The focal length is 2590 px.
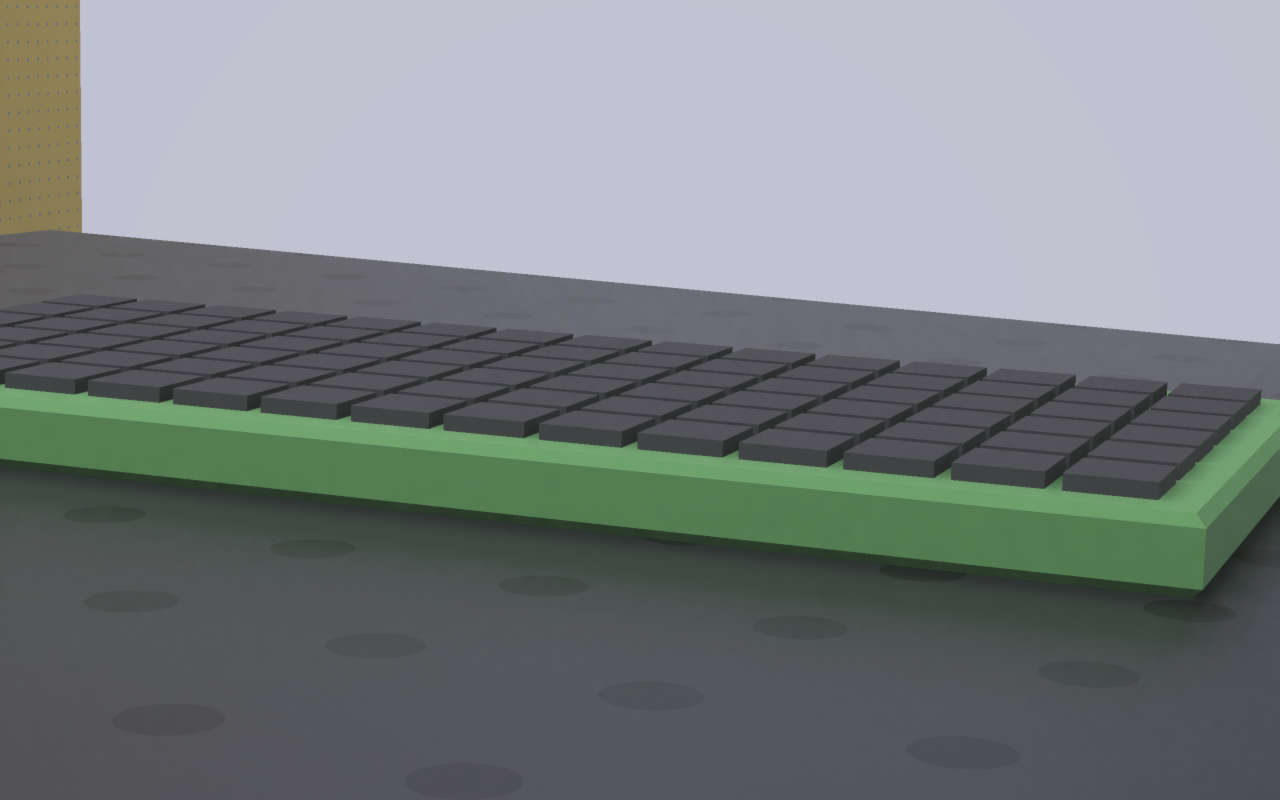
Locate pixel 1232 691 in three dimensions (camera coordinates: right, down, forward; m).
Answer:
(0.083, 0.041, 0.362)

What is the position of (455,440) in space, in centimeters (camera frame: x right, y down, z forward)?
(-3.3, 0.7, 46.2)

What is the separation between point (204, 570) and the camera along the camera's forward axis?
16.46 inches

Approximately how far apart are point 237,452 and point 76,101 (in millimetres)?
4910

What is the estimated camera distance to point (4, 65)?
4987 mm

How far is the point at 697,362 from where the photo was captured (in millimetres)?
547

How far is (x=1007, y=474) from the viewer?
43.3 centimetres

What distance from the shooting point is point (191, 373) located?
512 millimetres

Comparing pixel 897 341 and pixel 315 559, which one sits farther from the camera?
pixel 897 341

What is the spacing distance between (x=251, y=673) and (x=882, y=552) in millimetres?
121

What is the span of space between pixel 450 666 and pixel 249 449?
0.12m

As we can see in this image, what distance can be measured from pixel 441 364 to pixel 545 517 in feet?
0.28

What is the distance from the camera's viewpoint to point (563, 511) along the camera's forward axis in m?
0.45

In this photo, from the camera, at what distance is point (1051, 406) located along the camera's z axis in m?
0.50

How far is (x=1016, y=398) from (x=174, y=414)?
163 millimetres

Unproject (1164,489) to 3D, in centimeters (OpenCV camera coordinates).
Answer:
(8.7, 1.5, 42.9)

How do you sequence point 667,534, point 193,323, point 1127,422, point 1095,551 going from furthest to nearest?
point 193,323 > point 1127,422 > point 667,534 > point 1095,551

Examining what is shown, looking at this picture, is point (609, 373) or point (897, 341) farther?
point (897, 341)

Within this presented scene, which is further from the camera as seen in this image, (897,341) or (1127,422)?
(897,341)

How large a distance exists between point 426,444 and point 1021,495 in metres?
0.11

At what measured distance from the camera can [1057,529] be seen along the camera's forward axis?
1.382 ft

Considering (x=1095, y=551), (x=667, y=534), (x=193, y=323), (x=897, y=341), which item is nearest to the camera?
(x=1095, y=551)

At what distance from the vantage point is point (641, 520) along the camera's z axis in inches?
17.66
